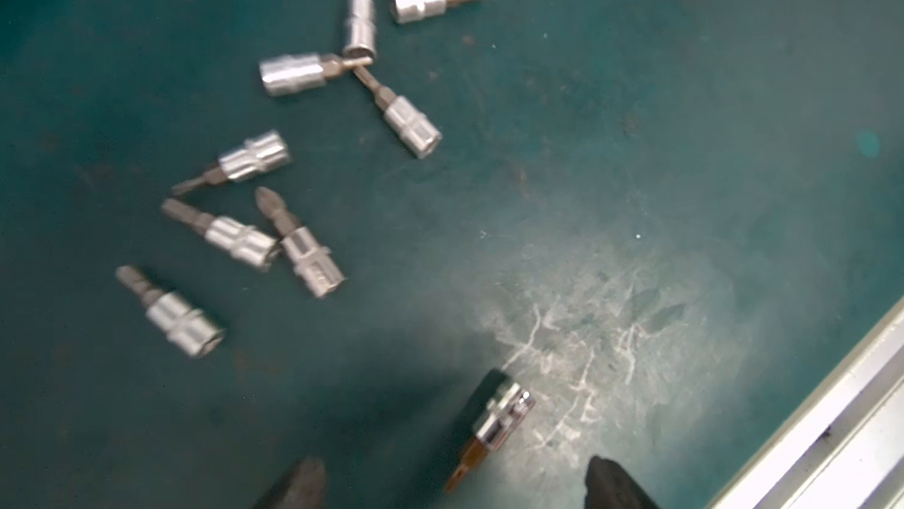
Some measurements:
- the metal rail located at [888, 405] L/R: right
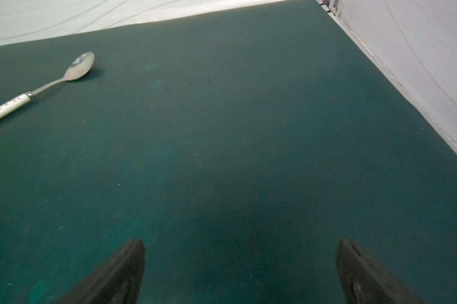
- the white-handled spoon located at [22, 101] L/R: left
